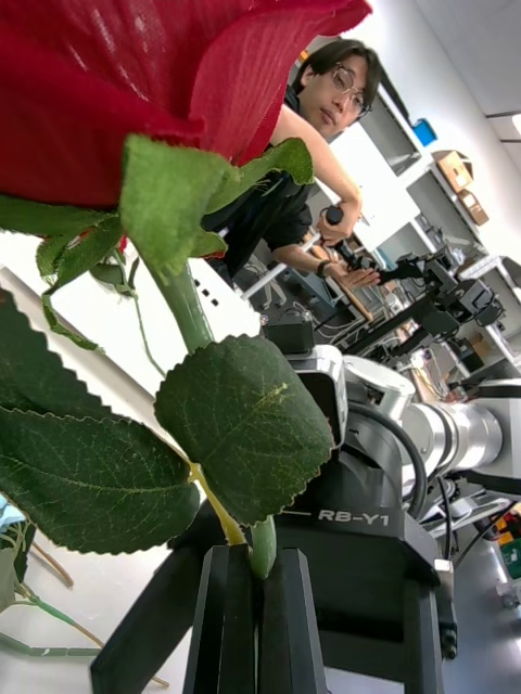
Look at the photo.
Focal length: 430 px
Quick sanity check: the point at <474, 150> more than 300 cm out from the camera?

Yep

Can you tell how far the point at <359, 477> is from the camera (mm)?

210 mm

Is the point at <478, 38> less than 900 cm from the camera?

Yep

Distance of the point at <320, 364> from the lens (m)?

0.192 m

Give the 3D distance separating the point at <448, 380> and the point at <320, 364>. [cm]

373.0 cm

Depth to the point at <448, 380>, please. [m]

3.563 m

